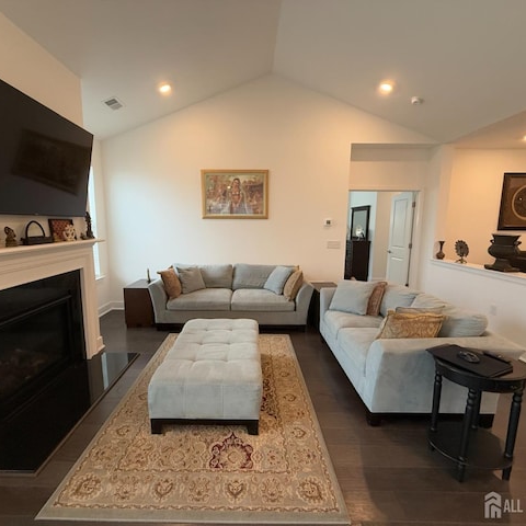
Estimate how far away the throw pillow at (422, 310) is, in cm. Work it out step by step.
Opposite edges: (394, 310), (443, 310)
Real size ≈ 37.7 cm
Apparent size = 443 - 394 = 49 px
Focal length ≈ 300 px
Distance from the camera = focal length · real size / apparent size = 300 · 37.7 / 49 = 230.8 cm
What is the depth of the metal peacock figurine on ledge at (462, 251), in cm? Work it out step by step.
Opposite edges: (460, 239), (464, 263)
Real size ≈ 34.3 cm
Apparent size = √((464 - 460)² + (263 - 239)²) = 24 px
Distance from the camera = focal length · real size / apparent size = 300 · 34.3 / 24 = 428.8 cm
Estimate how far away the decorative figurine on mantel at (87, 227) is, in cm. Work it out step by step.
Opposite edges: (86, 211), (91, 239)
Real size ≈ 30.2 cm
Apparent size = √((91 - 86)² + (239 - 211)²) = 28 px
Distance from the camera = focal length · real size / apparent size = 300 · 30.2 / 28 = 323.6 cm
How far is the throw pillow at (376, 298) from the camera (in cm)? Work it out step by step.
Opposite edges: (381, 281), (371, 315)
Real size ≈ 39.3 cm
Apparent size = √((381 - 371)² + (315 - 281)²) = 35 px
Distance from the camera = focal length · real size / apparent size = 300 · 39.3 / 35 = 336.9 cm
